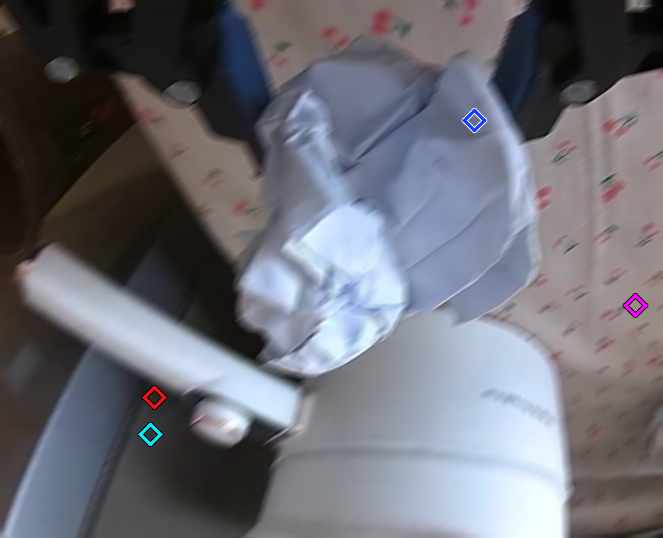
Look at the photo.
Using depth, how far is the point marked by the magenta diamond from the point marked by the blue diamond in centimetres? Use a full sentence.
The segment joining the point marked by the magenta diamond and the point marked by the blue diamond has a length of 26.6 centimeters.
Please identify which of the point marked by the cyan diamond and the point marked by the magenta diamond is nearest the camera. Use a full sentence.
Of the point marked by the cyan diamond and the point marked by the magenta diamond, nearest the camera position is the point marked by the magenta diamond.
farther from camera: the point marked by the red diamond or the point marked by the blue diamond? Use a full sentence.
Out of the point marked by the red diamond and the point marked by the blue diamond, the one further from the camera is the point marked by the red diamond.
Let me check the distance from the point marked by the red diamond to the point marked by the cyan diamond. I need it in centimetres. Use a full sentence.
The distance of the point marked by the red diamond from the point marked by the cyan diamond is about 3.5 centimeters.
